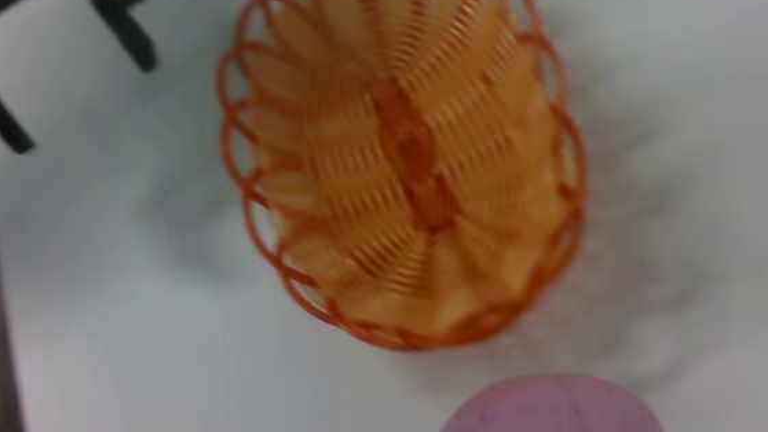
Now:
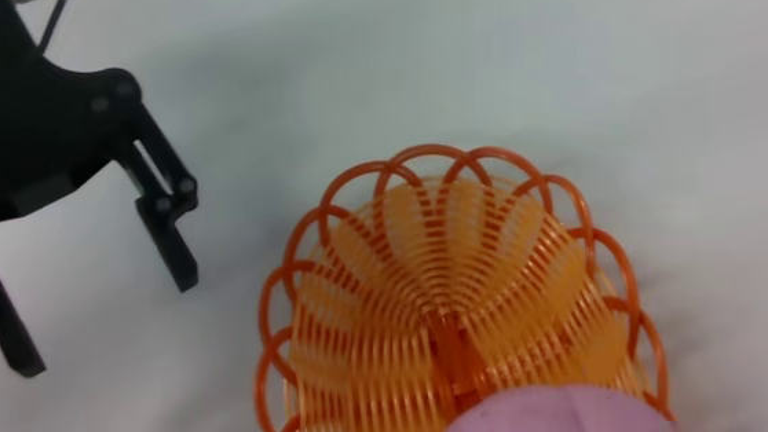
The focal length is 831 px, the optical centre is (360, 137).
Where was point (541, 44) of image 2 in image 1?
out of view
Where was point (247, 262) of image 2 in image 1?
[203, 60]
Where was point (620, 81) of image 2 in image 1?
out of view
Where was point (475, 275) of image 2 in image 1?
[408, 41]
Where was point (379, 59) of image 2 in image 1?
out of view
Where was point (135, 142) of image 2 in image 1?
out of view
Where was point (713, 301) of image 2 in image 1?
[617, 37]
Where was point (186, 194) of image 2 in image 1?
out of view
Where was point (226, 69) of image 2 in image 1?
out of view
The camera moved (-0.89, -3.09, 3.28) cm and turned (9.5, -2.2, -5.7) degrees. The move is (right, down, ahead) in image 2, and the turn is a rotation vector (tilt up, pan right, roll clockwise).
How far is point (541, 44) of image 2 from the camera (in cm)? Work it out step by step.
In image 1: out of view, so can't triangulate
Depth by eye ≈ 39.0 cm
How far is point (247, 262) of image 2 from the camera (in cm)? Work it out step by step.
In image 1: (203, 60)
Lens distortion: small
Corrected for the turn = (203, 60) rotated by (-9.5, 2.2, 5.7) degrees = (238, 184)
Disparity in y = 184 - 262 = -78 px
Pixels from centre = 184 - 137 = 47 px
Depth = (focal length · move down - pixels from centre · move ahead) / disparity = (831 · (-3.09) - 47 · 3.28) / (-78) = (-2567.79 - 154.16) / (-78) = -2721.95 / (-78) = 34.9 cm
